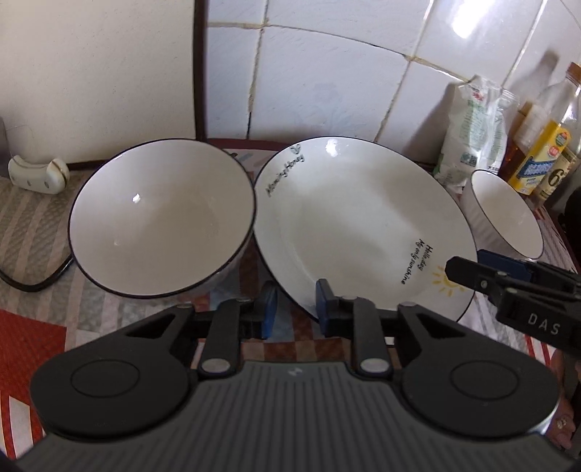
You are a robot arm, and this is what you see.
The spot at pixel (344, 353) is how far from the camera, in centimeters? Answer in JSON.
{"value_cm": 16.7}
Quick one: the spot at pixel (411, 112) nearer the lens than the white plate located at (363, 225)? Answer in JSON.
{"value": false}
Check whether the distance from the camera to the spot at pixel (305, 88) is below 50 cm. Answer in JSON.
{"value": true}
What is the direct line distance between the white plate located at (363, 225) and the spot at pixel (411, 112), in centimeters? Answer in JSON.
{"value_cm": 15.9}
